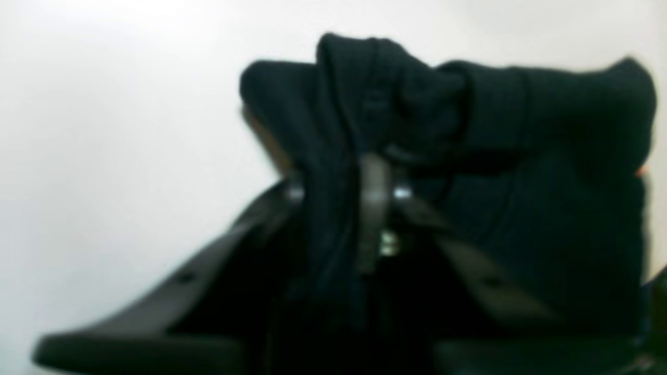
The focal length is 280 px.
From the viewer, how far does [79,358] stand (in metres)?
0.037

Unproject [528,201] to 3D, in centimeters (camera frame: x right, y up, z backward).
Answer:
(10.3, -0.6, -15.3)

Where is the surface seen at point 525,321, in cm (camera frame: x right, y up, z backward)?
(3.4, -2.4, -5.2)

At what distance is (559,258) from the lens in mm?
162

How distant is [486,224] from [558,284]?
6.3cm

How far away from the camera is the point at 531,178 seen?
154mm

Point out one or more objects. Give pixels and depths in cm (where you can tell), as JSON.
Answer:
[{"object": "white table", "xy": [119, 129]}, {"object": "black t-shirt", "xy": [521, 171], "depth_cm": 15.2}]

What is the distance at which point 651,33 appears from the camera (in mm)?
211

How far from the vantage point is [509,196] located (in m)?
0.150

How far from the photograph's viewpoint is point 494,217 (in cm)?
15.0

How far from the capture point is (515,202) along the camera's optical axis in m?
0.151

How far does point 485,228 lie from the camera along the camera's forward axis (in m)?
0.150
